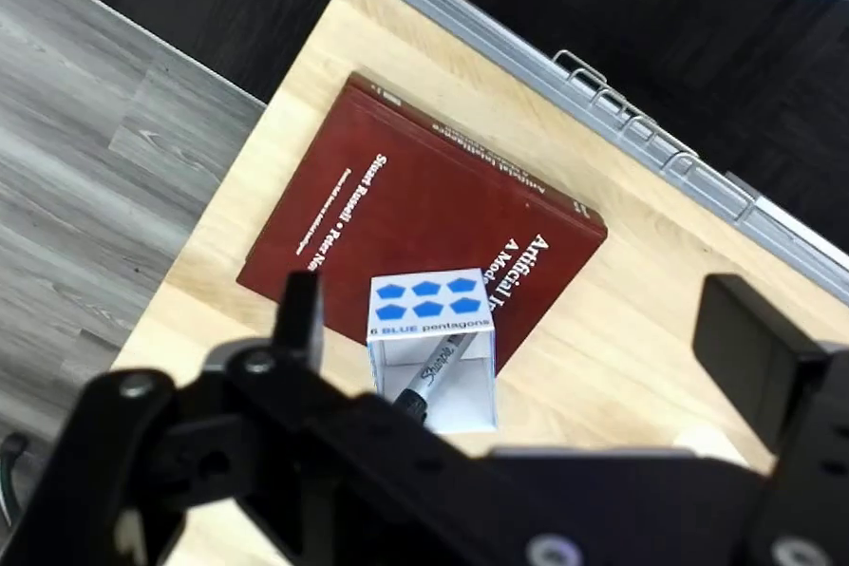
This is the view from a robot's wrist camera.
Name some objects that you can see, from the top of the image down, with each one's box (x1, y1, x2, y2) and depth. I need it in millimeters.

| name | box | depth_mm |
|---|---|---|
| red book | [237, 74, 607, 369] | 548 |
| white box | [367, 269, 497, 433] | 520 |
| marker pen | [394, 332, 478, 423] | 524 |

